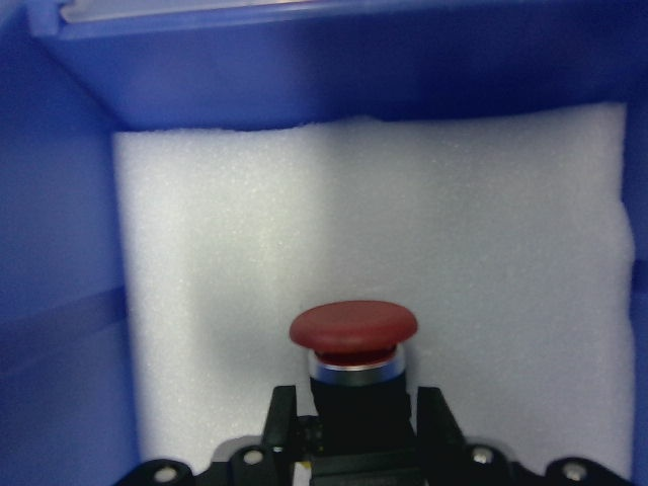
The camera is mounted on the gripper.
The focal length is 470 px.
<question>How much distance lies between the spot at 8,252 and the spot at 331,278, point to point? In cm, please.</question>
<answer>roughly 9.2 cm</answer>
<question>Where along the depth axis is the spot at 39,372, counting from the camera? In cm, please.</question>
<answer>roughly 12.3 cm</answer>
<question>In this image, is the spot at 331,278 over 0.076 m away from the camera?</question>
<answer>yes</answer>
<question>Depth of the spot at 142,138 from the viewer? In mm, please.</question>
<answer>roughly 159 mm</answer>
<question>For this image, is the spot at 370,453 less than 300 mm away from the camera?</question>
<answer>yes</answer>
